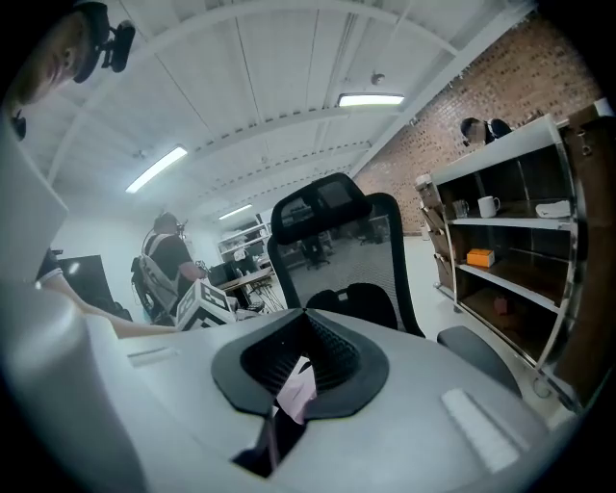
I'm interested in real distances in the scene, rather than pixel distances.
Going straight from the spot at (361, 244) to the spot at (382, 117) covers 12.4 ft.
The spot at (346, 303) has a depth from the camera of 1.5 ft.
The depth at the spot at (174, 202) is 9.3 ft.
